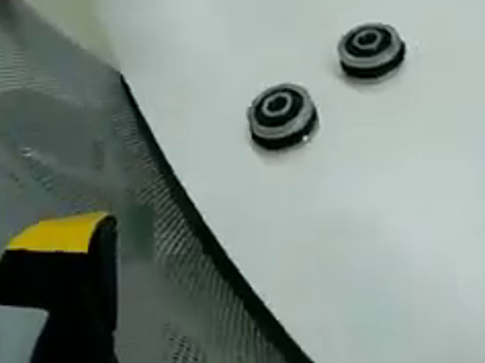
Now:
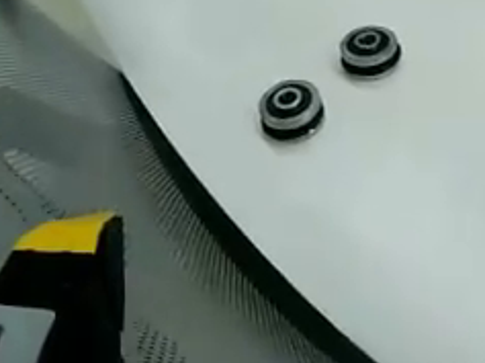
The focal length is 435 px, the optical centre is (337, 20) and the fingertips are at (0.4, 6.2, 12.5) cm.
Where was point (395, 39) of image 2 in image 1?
[399, 37]
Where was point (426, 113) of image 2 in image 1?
[429, 115]
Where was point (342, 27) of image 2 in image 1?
[343, 27]
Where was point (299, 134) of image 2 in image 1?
[290, 143]
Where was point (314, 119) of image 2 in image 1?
[306, 126]
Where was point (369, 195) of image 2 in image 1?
[360, 206]
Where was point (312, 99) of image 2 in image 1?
[303, 104]
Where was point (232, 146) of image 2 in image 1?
[220, 156]
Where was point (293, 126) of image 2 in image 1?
[283, 134]
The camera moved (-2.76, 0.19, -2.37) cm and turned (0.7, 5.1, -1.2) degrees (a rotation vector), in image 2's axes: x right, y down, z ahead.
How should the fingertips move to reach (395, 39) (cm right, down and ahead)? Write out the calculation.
In image 1: (399, 37)
Lens distortion: small
Without the rotation = (399, 37) rotated by (-0.7, -5.1, 1.2) degrees = (359, 43)
Shift in x = 359 - 395 = -36 px
Pixels from centre = 359 - 337 = 22 px
Depth = (focal length * move right - pixels from centre * move ahead) / shift = (435 * (-2.76) - 22 * (-2.37)) / (-36) = (-1200.6 - (-52.14)) / (-36) = -1148.46 / (-36) = 31.9 cm
Right of the camera = (x - centre x) * depth / focal length = (395 - 337) * 31.9 / 435 = 4.3 cm
Down from the camera = (y - centre y) * depth / focal length = (39 - 20) * 31.9 / 435 = 1.4 cm
Offset = (right, down, depth) - fingertips = (4.3, 1.4, 31.9) - (0.4, 6.2, 12.5) = (3.9, -4.8, 19.4) cm
Is that point where the fingertips would close? no
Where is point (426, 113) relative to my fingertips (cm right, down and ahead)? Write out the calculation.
In image 1: (429, 115)
Lens distortion: small
Without the rotation = (429, 115) rotated by (-0.7, -5.1, 1.2) degrees = (387, 121)
Shift in x = 387 - 426 = -39 px
Pixels from centre = 387 - 337 = 50 px
Depth = (focal length * move right - pixels from centre * move ahead) / shift = (435 * (-2.76) - 50 * (-2.37)) / (-39) = (-1200.6 - (-118.5)) / (-39) = -1082.1 / (-39) = 27.7 cm
Right of the camera ≈ 5.9 cm
Down from the camera ≈ 6.1 cm
Offset = (right, down, depth) - fingertips = (5.9, 6.1, 27.7) - (0.4, 6.2, 12.5) = (5.5, -0.1, 15.2) cm
Is that point where the fingertips would close? no
